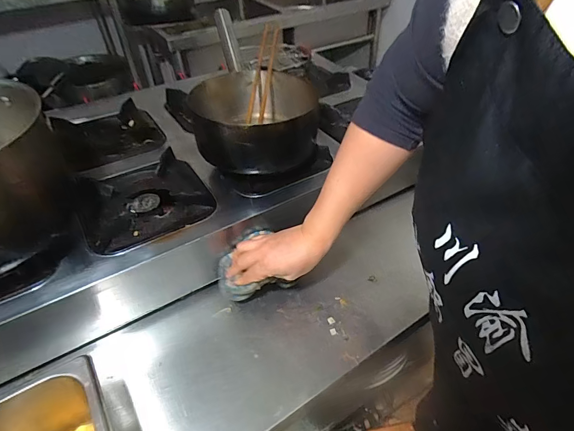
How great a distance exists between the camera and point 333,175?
476 mm

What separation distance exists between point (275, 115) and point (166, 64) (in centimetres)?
164.9

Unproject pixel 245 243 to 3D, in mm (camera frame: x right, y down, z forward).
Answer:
(-57, 41, 530)

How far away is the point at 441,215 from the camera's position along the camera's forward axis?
0.253m

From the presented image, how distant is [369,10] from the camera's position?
201.5 centimetres

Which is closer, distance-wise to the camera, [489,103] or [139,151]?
[489,103]

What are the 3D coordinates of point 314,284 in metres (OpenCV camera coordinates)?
(0.047, 0.113, 0.595)

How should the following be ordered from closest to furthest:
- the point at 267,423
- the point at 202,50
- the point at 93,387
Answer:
the point at 93,387, the point at 267,423, the point at 202,50

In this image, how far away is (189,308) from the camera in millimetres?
568

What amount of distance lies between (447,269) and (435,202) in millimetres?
49

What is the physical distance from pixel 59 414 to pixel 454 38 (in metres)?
0.552

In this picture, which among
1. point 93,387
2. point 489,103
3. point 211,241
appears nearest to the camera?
point 489,103

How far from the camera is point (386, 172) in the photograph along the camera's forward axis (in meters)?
0.456

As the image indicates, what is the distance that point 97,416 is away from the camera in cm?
35.9

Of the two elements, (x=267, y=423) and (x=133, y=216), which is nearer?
(x=267, y=423)

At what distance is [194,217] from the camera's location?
0.558 meters

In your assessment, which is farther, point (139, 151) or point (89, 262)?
point (139, 151)

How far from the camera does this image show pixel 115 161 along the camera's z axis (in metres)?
0.679

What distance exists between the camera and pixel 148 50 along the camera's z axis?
1.973 meters

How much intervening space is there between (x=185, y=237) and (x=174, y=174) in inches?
6.32

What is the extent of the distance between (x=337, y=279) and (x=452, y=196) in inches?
14.91

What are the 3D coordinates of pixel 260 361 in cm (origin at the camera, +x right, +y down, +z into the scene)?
(-3.6, 20.4, 50.4)

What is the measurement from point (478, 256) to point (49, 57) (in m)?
2.139
